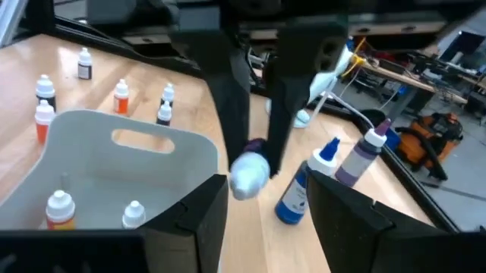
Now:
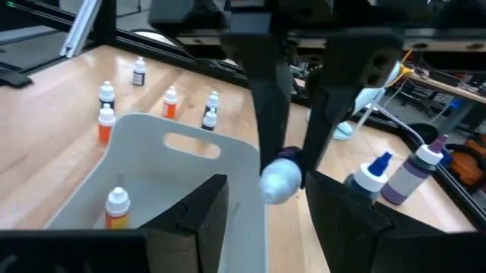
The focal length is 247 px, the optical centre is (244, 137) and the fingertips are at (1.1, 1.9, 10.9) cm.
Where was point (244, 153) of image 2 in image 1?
[202, 147]
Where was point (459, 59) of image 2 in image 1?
[398, 40]
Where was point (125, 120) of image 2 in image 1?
[65, 118]
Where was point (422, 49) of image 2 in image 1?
[365, 33]
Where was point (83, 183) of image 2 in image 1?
[16, 189]
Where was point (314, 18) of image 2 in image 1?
[263, 9]
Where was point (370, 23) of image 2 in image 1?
[317, 11]
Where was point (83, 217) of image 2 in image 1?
[20, 224]
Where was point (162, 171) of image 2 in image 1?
[113, 171]
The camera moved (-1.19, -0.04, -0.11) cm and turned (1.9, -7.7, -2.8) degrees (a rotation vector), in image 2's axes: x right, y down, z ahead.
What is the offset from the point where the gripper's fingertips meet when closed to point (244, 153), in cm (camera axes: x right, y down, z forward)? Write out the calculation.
Match in image 1: (202, 147)
Lens distortion: small
Without the rotation = (202, 147) rotated by (-1.9, 7.7, 2.8) degrees = (235, 154)
Shift in x = 235 − 244 = -9 px, too small to triangulate
Estimated depth ≈ 24.1 cm
Right of the camera = (x − centre x) × depth / focal length = (244 − 244) × 24.1 / 247 = 0.0 cm
Down from the camera = (y − centre y) × depth / focal length = (153 − 137) × 24.1 / 247 = 1.6 cm
From the fingertips = (right, down, depth) − fingertips = (0.0, 1.6, 24.1) − (1.1, 1.9, 10.9) = (-1.1, -0.3, 13.2) cm
Between the fingers? no
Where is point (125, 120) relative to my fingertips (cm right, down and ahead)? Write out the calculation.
Match in image 1: (65, 118)
Lens distortion: small, but the parallax is too slight for a reliable depth
Estimated depth ≈ 21.9 cm
Right of the camera = (x − centre x) × depth / focal length = (125 − 244) × 21.9 / 247 = -10.6 cm
Down from the camera = (y − centre y) × depth / focal length = (120 − 137) × 21.9 / 247 = -1.5 cm
From the fingertips = (right, down, depth) − fingertips = (-10.6, -1.5, 21.9) − (1.1, 1.9, 10.9) = (-11.7, -3.4, 11.0) cm
Between the fingers? no
